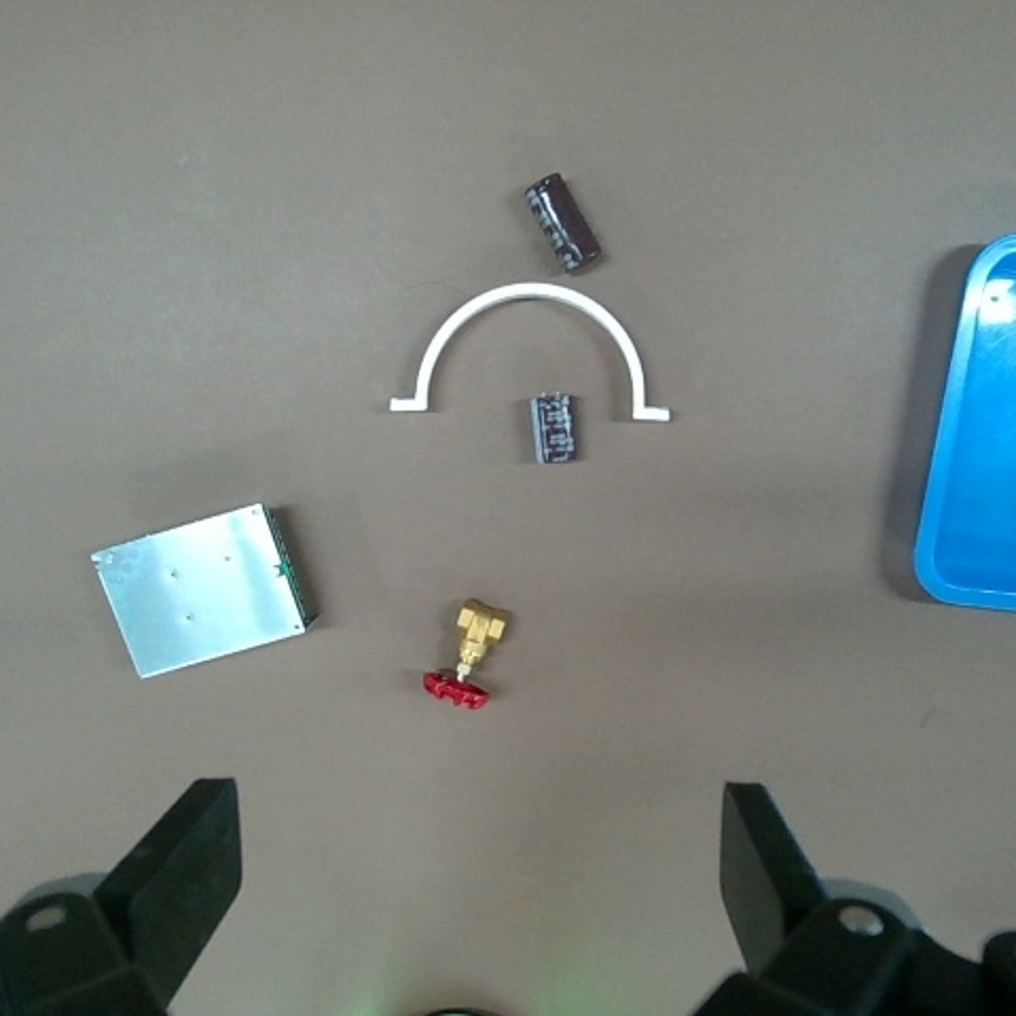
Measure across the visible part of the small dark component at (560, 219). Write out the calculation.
True size ~ 6.2 cm
Edge pixels: (540, 182), (585, 264)
Size in the image = sqrt((585 - 540)**2 + (264 - 182)**2) = 94 px
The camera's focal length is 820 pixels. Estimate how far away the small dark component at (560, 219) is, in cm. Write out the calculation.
Depth = focal length * true size / size in the image = 820 * 6.2 / 94 = 54.1 cm
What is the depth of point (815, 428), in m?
0.610
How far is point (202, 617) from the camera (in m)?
0.588
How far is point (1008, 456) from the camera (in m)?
0.614
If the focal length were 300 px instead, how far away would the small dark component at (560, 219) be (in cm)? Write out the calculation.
Depth = focal length * true size / size in the image = 300 * 6.2 / 94 = 19.8 cm
